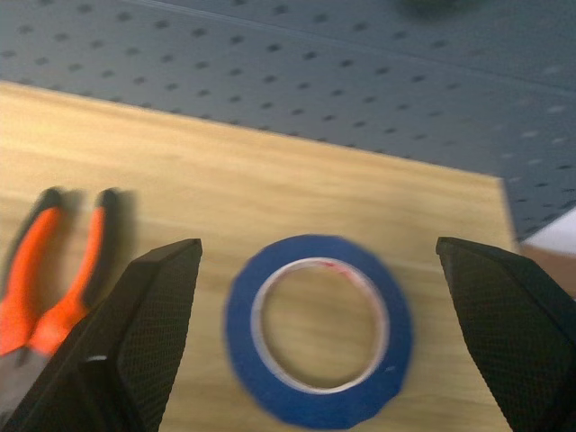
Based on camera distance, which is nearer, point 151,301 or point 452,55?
point 151,301

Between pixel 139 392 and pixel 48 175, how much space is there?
0.224 meters

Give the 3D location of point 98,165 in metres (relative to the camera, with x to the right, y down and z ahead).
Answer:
(-0.129, -0.035, 0.247)

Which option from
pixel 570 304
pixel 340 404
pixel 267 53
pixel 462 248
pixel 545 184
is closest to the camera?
pixel 570 304

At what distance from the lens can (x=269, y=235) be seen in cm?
23.5

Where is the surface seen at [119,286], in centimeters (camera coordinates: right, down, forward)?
(-3.3, 1.4, 7.1)

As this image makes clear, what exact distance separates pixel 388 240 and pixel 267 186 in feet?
0.306

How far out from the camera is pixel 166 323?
7.6cm

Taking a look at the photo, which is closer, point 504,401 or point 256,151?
point 504,401

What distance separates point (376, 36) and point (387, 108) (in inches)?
2.15

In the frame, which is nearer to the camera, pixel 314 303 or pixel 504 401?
pixel 504 401

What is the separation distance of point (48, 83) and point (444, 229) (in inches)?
12.61

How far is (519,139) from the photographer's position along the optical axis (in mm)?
257

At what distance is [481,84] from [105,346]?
0.819 feet

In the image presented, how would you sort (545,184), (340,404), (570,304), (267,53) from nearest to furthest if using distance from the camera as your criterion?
(570,304)
(340,404)
(267,53)
(545,184)

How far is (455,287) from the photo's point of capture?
94 mm

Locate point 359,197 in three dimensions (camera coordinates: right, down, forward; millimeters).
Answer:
(57, -13, 264)

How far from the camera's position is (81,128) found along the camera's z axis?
0.862 feet

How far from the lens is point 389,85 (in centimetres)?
23.5

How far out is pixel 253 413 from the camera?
0.580ft

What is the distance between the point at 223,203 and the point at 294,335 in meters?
0.100

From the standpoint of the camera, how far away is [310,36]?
0.713ft

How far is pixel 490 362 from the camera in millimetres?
78
